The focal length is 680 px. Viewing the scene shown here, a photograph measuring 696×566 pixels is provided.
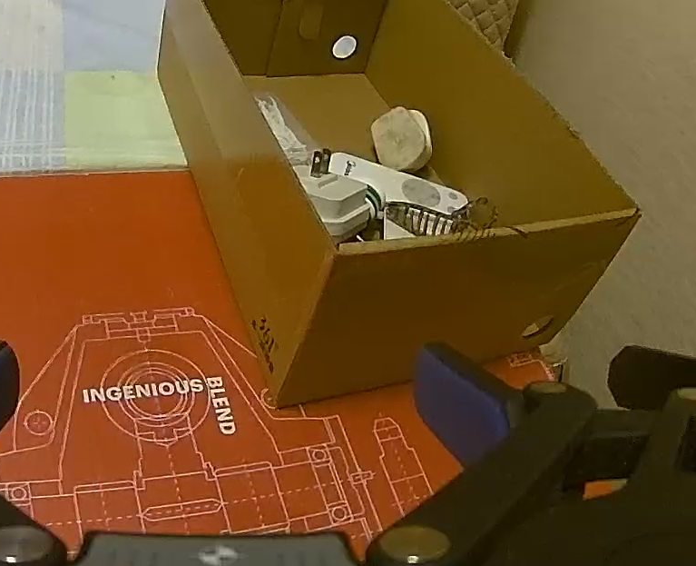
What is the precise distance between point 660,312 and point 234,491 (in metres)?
0.762

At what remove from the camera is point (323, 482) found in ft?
1.171

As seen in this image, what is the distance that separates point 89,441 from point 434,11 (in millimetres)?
421

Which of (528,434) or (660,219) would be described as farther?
(660,219)

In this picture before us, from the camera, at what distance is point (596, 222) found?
1.190 feet

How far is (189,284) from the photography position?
42.0 cm

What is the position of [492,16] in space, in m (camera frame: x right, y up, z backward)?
(0.231, 0.392, -0.965)

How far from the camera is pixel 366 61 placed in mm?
631

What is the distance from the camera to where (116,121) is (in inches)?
19.63

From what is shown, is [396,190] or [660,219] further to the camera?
[660,219]

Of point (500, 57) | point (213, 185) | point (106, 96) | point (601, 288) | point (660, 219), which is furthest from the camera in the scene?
point (601, 288)

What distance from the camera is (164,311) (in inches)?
15.75

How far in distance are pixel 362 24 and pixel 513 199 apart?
230mm

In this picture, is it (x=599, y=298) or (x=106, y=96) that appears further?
(x=599, y=298)

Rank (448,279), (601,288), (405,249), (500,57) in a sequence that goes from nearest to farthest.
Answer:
(405,249)
(448,279)
(500,57)
(601,288)

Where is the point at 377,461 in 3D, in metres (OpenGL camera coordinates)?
(0.019, -0.101, -0.375)

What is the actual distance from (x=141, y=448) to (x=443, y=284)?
175 mm

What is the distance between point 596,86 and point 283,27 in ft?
1.935

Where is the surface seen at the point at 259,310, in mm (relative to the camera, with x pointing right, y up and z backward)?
(-49, -15, -380)

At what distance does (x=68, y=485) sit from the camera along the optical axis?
1.016ft

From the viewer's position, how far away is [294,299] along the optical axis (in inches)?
13.10

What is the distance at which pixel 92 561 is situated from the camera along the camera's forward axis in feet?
0.193

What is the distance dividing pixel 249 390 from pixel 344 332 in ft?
0.255
